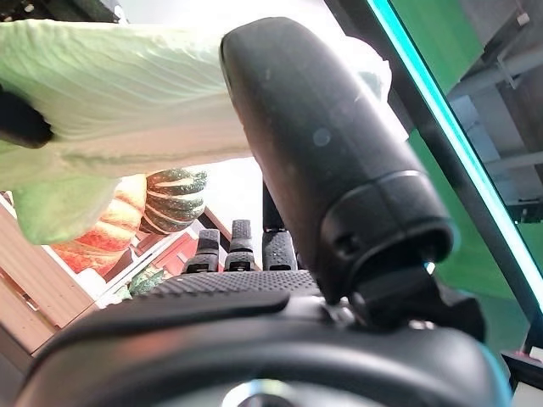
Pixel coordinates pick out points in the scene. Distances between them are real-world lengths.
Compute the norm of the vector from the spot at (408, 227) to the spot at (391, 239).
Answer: around 4 millimetres
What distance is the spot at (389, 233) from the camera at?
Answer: around 53 millimetres
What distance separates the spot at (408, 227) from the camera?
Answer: around 53 millimetres
